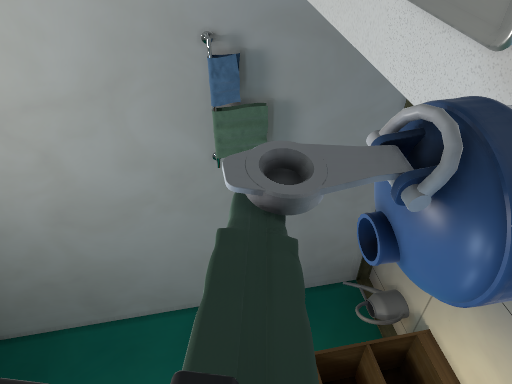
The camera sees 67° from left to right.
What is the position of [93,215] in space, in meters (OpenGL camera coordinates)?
(-0.836, -0.121, -1.994)

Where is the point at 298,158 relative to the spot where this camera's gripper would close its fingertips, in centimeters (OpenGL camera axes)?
(1.7, 2.1, 1.1)

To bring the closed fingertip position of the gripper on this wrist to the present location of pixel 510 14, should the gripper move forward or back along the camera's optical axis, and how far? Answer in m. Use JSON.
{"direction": "forward", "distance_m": 0.110}

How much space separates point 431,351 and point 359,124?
1.254 metres

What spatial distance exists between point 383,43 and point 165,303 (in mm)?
2458

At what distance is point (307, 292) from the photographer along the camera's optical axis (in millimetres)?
2790

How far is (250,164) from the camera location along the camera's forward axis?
0.149 meters

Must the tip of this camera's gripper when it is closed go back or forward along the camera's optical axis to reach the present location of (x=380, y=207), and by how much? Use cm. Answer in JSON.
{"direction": "forward", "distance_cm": 2.9}

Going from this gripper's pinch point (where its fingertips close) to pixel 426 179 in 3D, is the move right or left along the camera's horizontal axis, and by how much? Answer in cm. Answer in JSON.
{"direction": "right", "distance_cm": 6.4}

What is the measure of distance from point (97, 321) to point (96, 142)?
143.6cm

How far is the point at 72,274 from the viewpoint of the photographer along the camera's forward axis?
225.0cm

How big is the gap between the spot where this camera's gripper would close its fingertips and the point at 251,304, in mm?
75

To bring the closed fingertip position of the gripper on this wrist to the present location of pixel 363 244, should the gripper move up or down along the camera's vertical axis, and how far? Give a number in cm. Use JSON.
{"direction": "down", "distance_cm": 2.1}

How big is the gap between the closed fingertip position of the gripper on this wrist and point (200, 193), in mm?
1890

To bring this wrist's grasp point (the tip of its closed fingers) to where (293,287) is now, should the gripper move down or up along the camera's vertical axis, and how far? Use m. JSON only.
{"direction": "down", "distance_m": 0.019}

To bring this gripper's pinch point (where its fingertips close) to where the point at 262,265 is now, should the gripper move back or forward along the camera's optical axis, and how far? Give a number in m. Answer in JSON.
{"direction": "back", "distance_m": 0.055}

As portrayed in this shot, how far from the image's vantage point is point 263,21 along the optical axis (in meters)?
1.521

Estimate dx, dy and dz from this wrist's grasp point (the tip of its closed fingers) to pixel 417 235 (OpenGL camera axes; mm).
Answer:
(70, -12, 0)

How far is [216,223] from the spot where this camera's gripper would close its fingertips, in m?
2.056

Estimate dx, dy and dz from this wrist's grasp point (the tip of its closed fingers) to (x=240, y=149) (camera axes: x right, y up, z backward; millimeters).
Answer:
(-73, 205, -1640)
